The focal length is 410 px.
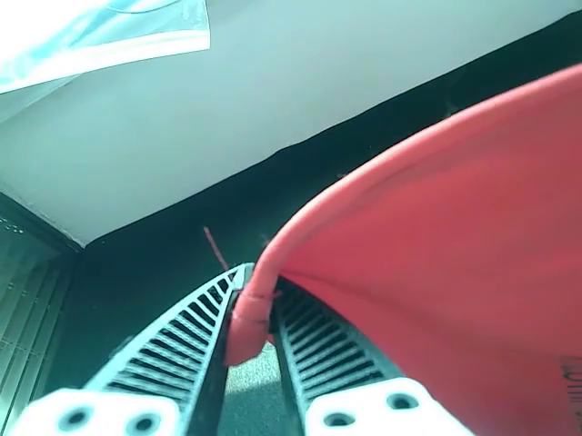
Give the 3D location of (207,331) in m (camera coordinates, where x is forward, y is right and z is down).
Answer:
(0.102, -0.018, 0.030)

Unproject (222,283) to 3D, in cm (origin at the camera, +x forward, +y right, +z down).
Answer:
(12.2, -1.8, 2.1)

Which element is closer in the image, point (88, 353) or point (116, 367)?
point (116, 367)

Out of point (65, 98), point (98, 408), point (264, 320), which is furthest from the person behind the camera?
point (65, 98)

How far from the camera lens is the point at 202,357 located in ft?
0.30

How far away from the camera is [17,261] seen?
58.8cm

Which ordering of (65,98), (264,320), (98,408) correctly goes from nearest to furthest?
(98,408)
(264,320)
(65,98)

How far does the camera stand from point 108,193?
0.61 metres

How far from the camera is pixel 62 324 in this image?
604mm

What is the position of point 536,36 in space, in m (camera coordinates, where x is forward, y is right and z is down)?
(0.543, 0.335, -0.230)

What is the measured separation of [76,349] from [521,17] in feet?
2.36

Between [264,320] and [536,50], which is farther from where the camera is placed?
[536,50]

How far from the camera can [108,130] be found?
545 millimetres

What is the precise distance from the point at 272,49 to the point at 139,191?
28.6 centimetres

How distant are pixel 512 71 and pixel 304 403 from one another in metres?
0.57

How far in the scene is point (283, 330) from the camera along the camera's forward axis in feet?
0.33

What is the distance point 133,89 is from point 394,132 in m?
0.34

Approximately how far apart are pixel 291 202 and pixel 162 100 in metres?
0.21

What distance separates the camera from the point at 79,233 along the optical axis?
657 millimetres

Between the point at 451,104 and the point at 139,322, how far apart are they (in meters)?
0.50

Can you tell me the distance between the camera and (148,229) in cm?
66.2

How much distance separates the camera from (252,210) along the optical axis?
58.4cm

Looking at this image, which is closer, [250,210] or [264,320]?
[264,320]
